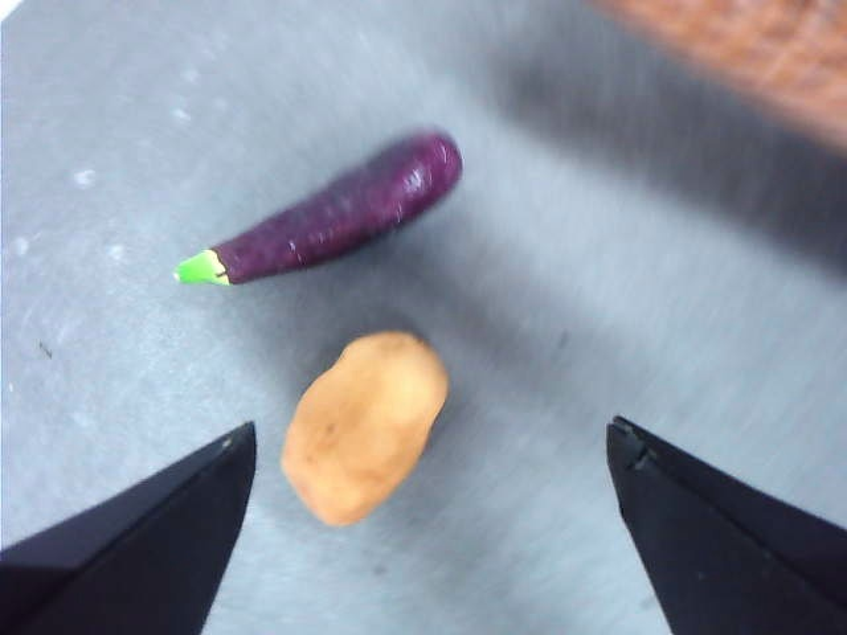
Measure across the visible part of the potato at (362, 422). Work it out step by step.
Physical size: about 6.1 cm
Edges: (316, 379), (412, 468)
Size in pixels = sqrt((412 - 316)^2 + (468 - 379)^2) = 131 px
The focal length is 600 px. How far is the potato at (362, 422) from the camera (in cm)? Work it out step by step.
Depth = focal length * physical size / size in pixels = 600 * 6.1 / 131 = 27.9 cm
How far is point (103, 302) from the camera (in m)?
0.396
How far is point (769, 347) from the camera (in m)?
0.274
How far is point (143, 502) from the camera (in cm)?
7.8
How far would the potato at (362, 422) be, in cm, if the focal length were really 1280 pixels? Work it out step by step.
Depth = focal length * physical size / size in pixels = 1280 * 6.1 / 131 = 59.6 cm
